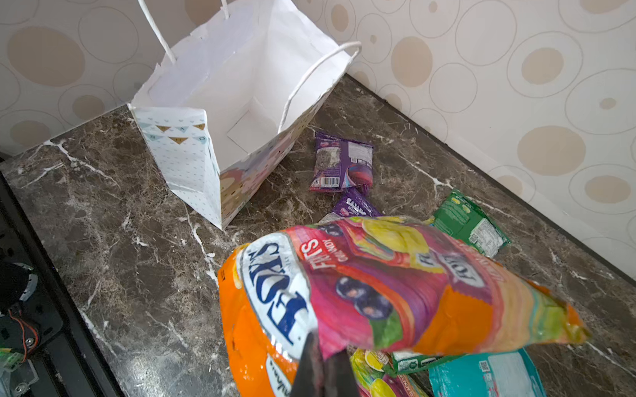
What's the camera's distance to the teal packet at (486, 381) (centimeters)? Format: JSON
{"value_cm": 35.2}
Where along the depth axis is the held packet at (375, 287), counting from the camera (centimeters)? Format: JSON
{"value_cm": 9.5}
How far is the held packet at (375, 287) from the teal packet at (486, 381) (centimeters)? Format: JSON
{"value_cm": 39.2}
What depth would a depth sensor at the camera report for point (570, 42) (centimeters)? Format: JSON
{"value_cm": 39.4}
How far off is point (130, 87) from whoever took this picture (centimeters)? Format: JSON
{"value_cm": 63.2}
